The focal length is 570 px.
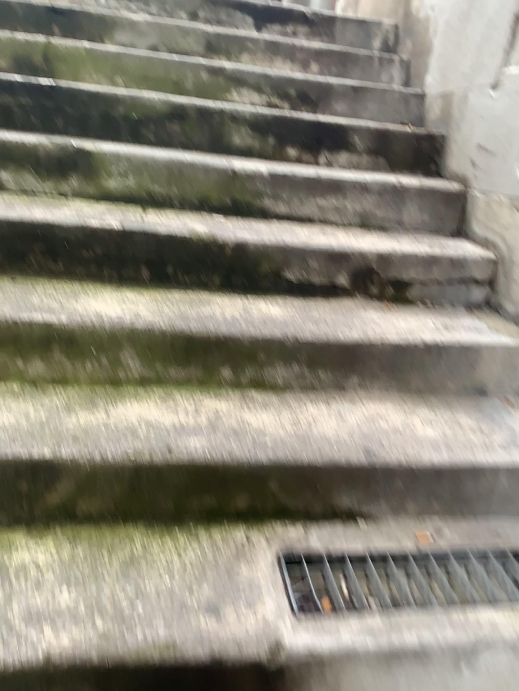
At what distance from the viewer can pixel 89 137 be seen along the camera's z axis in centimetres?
189

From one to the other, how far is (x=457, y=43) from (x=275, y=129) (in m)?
0.76

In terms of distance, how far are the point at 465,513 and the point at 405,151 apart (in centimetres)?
144

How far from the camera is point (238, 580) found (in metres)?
1.02

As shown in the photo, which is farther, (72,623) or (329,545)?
(329,545)

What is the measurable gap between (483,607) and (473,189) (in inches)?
52.3

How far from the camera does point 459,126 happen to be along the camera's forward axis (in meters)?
2.06

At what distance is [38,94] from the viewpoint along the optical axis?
6.47 feet

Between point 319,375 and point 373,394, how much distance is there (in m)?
0.14

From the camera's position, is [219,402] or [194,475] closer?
[194,475]

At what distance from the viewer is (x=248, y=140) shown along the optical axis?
203cm

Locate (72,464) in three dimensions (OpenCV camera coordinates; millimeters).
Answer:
(-348, 237, 1075)

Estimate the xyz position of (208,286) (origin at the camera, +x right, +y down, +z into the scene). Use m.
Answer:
(-0.14, -0.15, 1.61)

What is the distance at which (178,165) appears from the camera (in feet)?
6.05

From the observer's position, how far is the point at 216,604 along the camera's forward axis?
0.96 meters

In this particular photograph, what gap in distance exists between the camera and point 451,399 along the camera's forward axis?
145 centimetres

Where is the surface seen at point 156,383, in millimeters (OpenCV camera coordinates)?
(-238, 106, 1343)

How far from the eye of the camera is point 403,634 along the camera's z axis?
947 mm

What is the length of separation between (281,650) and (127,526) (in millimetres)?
375

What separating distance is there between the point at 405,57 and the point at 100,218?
184 cm

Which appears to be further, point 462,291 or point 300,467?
point 462,291

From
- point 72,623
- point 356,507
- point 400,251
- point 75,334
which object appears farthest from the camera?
point 400,251

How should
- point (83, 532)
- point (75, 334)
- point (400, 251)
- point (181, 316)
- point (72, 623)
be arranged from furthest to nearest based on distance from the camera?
point (400, 251) → point (181, 316) → point (75, 334) → point (83, 532) → point (72, 623)
